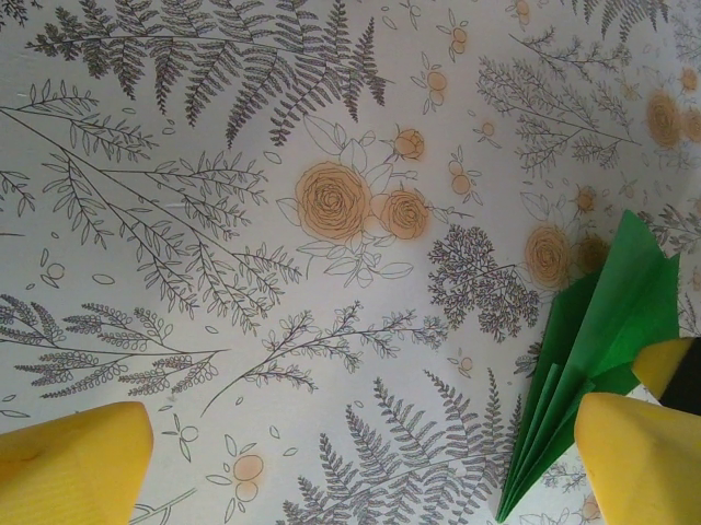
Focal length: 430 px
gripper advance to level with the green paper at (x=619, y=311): 0.154 m
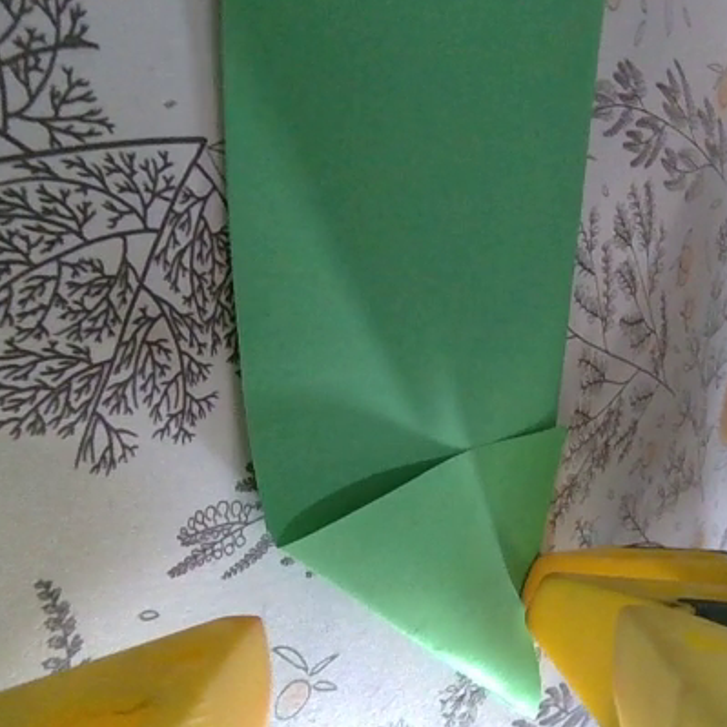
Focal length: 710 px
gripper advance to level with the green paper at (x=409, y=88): 0.066 m
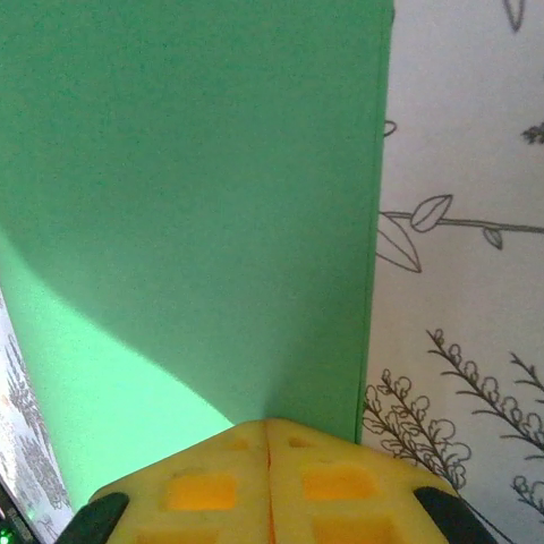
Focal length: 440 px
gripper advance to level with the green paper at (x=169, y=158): 0.014 m
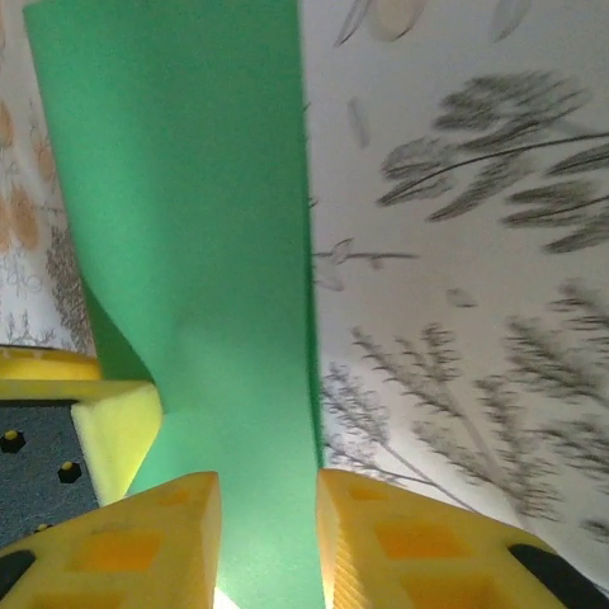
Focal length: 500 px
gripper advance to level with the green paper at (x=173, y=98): 0.063 m
